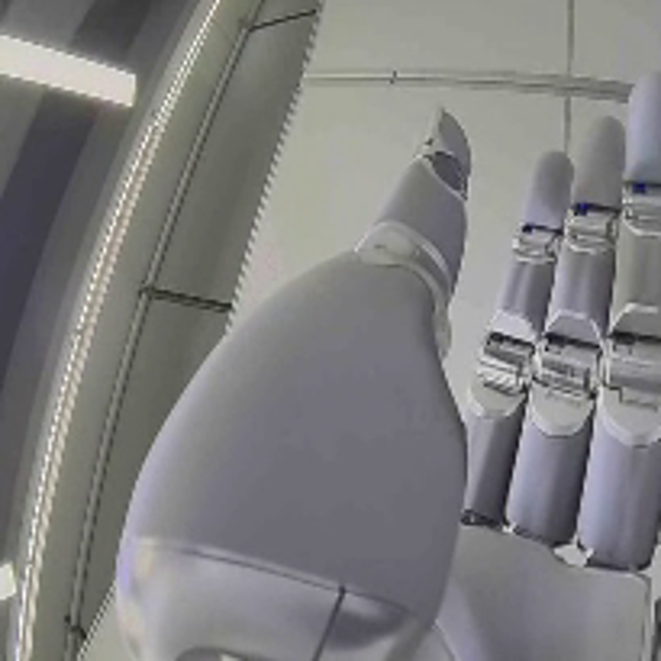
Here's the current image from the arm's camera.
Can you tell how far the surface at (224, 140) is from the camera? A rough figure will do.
about 1.92 m
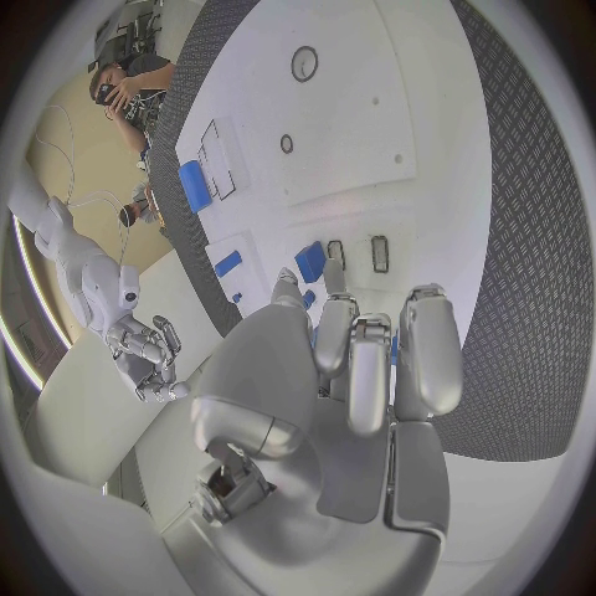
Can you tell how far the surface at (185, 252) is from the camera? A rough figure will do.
about 0.43 m
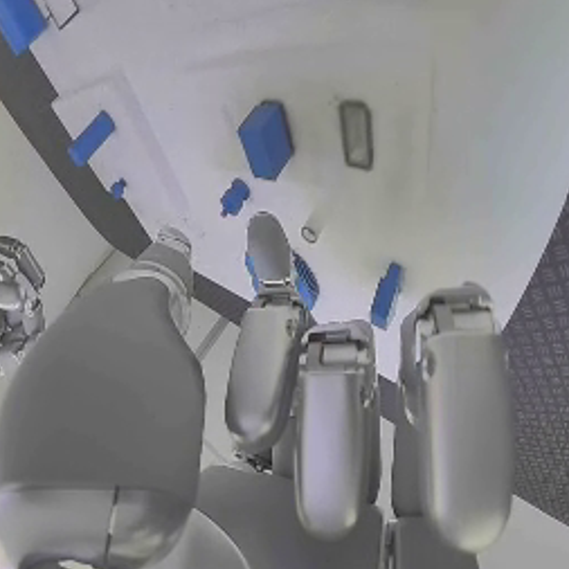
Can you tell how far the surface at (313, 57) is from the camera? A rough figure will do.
about 0.10 m
